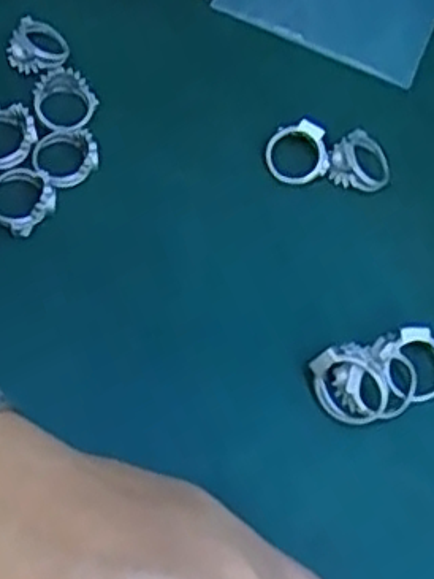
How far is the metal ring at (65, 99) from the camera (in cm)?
31.2
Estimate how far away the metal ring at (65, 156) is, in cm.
30.2
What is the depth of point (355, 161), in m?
0.303
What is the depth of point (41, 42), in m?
0.320
